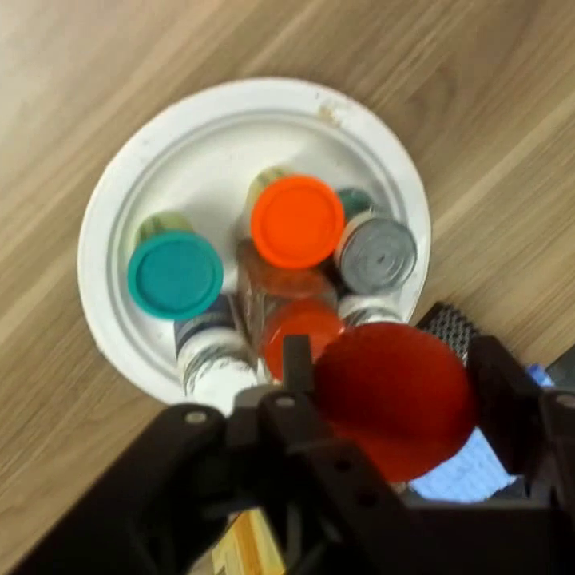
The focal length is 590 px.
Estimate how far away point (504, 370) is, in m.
0.142
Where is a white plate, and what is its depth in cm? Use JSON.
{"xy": [252, 124], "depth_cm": 33.3}
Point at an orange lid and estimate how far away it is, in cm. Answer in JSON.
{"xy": [299, 220], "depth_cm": 31.0}
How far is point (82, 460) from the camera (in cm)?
41.3
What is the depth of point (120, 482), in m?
0.098
